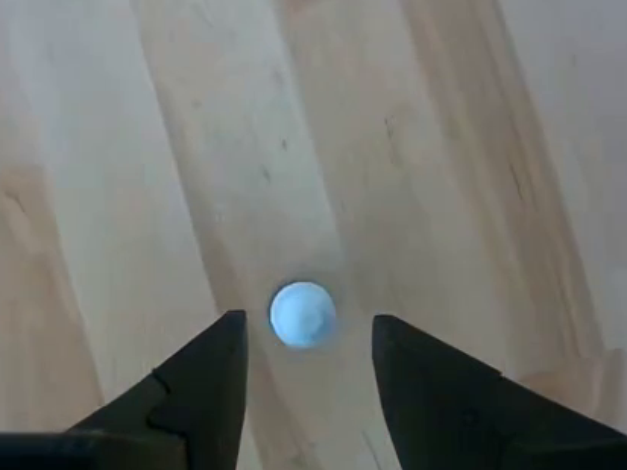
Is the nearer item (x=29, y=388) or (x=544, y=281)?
(x=29, y=388)

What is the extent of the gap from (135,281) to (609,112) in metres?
0.173

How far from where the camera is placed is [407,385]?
0.088 m

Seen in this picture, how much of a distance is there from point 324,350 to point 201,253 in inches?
2.04

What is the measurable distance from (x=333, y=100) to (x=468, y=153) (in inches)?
1.96

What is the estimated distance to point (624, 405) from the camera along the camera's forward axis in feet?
0.575

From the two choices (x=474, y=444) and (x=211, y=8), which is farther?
(x=211, y=8)

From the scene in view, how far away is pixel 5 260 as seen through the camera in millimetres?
151

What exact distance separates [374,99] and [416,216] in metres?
0.042

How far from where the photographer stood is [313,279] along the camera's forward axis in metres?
0.164

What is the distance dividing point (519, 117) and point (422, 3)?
5.2 cm

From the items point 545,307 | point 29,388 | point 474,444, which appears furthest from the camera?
point 545,307

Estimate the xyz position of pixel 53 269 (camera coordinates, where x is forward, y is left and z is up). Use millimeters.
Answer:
(153, 85, -11)

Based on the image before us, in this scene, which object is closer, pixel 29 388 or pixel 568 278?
pixel 29 388

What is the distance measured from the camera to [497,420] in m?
0.063

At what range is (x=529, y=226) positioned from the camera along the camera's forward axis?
0.575 feet

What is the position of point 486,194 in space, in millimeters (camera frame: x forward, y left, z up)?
(174, -58, 14)

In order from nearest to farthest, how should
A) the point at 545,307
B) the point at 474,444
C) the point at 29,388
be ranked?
the point at 474,444, the point at 29,388, the point at 545,307

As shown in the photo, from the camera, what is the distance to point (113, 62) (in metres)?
0.160

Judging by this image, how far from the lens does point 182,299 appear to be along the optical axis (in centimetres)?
15.8

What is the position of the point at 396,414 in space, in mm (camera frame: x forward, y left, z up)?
(93, -16, -34)

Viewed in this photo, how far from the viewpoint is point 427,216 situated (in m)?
0.171

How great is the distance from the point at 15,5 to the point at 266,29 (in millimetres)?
85
